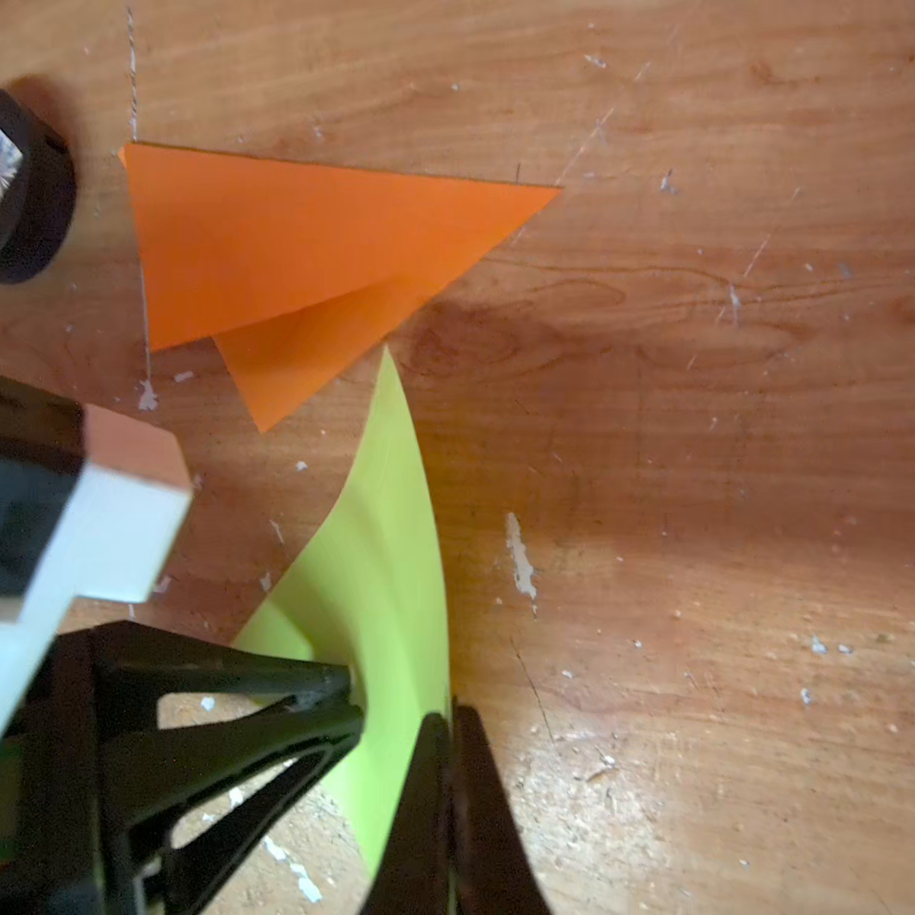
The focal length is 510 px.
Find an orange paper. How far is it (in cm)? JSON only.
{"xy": [290, 258], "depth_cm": 21.2}
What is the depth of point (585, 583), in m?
0.174
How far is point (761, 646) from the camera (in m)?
0.159
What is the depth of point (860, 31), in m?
0.160
